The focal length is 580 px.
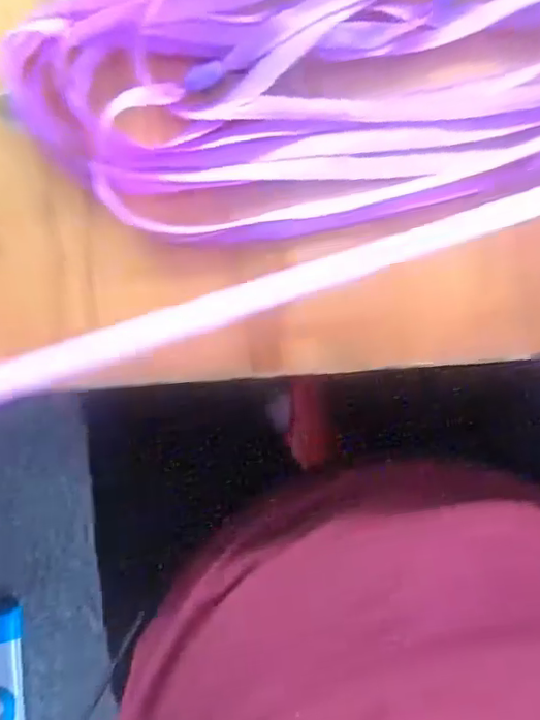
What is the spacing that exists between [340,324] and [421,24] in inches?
5.09

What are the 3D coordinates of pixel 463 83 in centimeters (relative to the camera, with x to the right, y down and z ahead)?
(8.4, -11.9, 24.3)

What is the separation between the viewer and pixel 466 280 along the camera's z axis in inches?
9.60

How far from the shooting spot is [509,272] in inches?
9.59

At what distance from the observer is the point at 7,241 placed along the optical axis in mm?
264

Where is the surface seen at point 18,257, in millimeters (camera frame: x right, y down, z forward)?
(-105, -44, 263)

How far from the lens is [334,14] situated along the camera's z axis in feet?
0.79

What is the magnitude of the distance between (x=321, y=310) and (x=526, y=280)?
90 mm

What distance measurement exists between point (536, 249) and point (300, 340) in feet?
0.36

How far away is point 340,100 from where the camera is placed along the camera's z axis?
0.810 feet

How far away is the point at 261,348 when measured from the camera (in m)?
0.25

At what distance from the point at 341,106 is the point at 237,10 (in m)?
0.06

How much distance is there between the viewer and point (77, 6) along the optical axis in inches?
9.76

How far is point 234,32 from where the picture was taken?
24.6 cm

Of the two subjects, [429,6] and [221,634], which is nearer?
[429,6]

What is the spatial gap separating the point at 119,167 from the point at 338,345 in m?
0.12

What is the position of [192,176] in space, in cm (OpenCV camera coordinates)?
(-3.1, -7.7, 24.9)

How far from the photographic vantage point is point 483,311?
0.804 feet

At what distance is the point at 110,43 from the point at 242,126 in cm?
6.2
